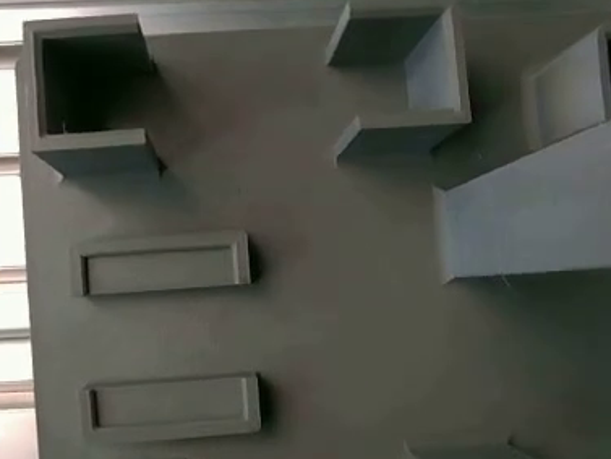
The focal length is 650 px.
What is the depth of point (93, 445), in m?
0.215
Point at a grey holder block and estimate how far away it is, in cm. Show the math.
Position in the image: (187, 407)
Edge pixels: (81, 415), (257, 404)
Size in pixels = √((257 − 81)² + (415 − 404)²) = 176 px
Actual size ≈ 5.6 cm
Distance = focal length × actual size / size in pixels = 650 × 5.6 / 176 = 20.7 cm
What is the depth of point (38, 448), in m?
0.216
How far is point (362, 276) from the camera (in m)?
0.219
